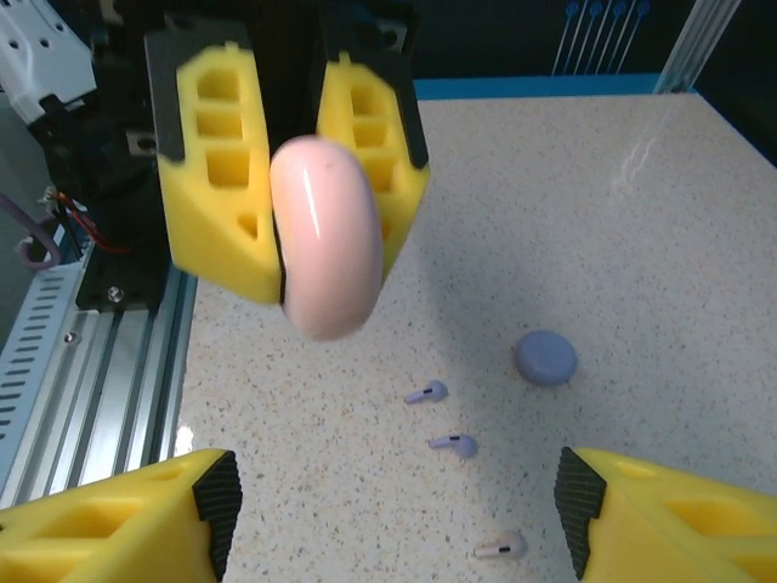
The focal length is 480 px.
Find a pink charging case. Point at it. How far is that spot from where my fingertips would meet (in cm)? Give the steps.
Where the fingertips would meet: at (397, 473), depth: about 9.3 cm
Pink charging case: at (325, 237), depth: about 10.0 cm
Forward = object depth - fingertip depth = 10.0 - 9.3 = 0.7 cm
Right of the fingertips: about -1.5 cm
Down from the fingertips: about -4.7 cm
Total distance = sqrt(forward^2 + right^2 + down^2) = sqrt(0.7^2 + (-1.5)^2 + (-4.7)^2) = 5.0 cm
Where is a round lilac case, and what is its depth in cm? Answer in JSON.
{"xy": [545, 357], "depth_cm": 38.9}
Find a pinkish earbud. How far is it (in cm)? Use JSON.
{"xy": [500, 548], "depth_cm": 31.0}
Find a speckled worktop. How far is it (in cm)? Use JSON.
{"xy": [680, 219], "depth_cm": 53.6}
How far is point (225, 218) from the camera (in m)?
0.107
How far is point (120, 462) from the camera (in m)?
0.340
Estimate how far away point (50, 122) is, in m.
0.352
